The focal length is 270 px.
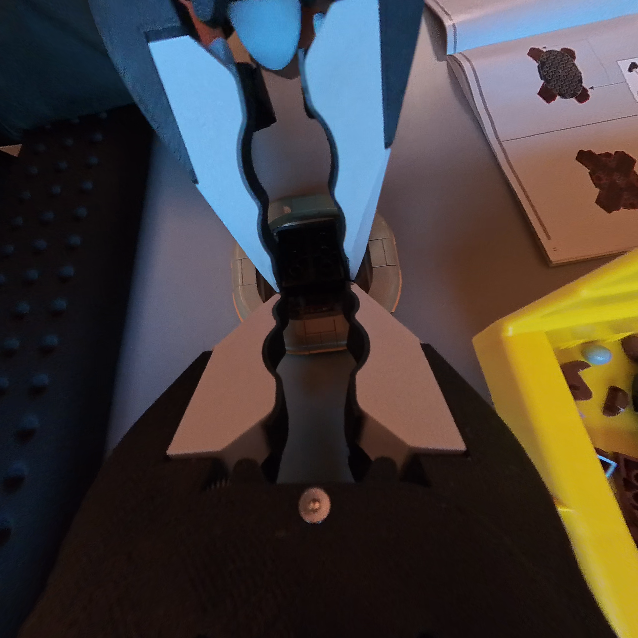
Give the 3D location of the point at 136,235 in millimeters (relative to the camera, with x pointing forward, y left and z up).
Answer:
(190, 129, 59)

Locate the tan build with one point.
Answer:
(383, 248)

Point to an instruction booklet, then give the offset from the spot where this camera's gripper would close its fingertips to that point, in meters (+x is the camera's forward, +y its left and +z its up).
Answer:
(552, 155), offset (0.028, -0.160, 0.098)

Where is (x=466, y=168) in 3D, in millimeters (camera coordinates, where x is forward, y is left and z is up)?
(185, -102, 104)

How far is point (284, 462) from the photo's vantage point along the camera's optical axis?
0.465 feet

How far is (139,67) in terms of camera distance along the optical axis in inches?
3.40

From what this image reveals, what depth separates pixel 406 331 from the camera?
0.105 metres

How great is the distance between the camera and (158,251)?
0.187 m

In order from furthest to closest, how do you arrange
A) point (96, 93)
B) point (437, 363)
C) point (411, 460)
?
point (96, 93)
point (437, 363)
point (411, 460)

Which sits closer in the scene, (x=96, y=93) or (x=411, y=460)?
(x=411, y=460)

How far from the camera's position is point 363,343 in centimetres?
9.8

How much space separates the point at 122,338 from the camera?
0.555 feet

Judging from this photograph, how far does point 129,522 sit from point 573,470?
12.6 cm

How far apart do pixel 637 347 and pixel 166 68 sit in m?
0.235

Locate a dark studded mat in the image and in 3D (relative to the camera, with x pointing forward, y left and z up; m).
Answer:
[52,276], at (0.163, 0.163, 0.026)

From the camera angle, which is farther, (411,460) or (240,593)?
(411,460)

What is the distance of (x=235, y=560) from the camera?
43 mm

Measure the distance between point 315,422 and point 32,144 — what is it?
0.944 ft

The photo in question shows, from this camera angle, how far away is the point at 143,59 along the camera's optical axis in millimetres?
85

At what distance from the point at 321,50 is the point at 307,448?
6.46 inches
